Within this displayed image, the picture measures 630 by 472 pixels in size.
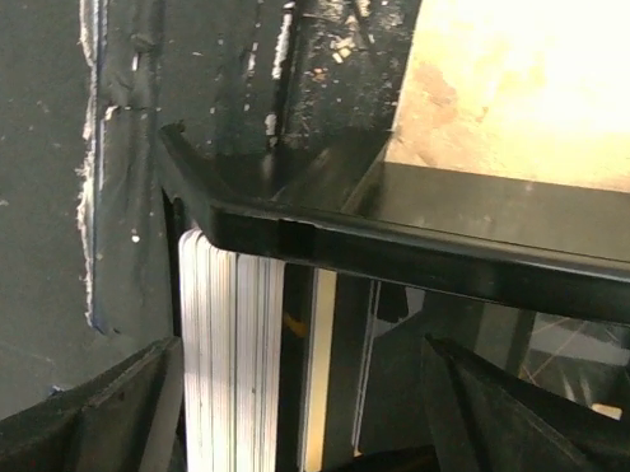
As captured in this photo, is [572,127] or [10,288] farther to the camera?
[10,288]

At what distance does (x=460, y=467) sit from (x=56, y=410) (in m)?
0.076

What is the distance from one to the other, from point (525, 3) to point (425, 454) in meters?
0.153

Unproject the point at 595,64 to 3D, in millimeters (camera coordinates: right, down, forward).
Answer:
(74, -46, 145)

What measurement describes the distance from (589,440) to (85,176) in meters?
0.177

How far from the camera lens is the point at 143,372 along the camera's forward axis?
10.9cm

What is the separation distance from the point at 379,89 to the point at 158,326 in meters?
0.123

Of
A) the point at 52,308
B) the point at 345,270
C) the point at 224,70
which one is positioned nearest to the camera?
the point at 345,270

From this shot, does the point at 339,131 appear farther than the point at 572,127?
Yes

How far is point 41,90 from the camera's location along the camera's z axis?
0.185 meters

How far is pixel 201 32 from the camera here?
16.6cm

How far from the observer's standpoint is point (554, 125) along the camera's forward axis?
6.03 inches

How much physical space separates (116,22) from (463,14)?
0.345ft

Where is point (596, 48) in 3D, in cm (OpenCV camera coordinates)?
(7.4, -4.9, 14.3)

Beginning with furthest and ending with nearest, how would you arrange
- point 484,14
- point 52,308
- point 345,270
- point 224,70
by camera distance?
point 52,308 > point 224,70 > point 484,14 > point 345,270

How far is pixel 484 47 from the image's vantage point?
15.0 centimetres

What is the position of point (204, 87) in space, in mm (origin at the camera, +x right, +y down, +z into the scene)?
(-35, -47, 173)

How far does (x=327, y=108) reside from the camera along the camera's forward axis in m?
0.187

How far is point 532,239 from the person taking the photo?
114mm

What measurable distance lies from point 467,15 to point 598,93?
0.134 ft

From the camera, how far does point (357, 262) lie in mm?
96

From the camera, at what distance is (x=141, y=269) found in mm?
208

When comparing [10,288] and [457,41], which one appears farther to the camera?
[10,288]
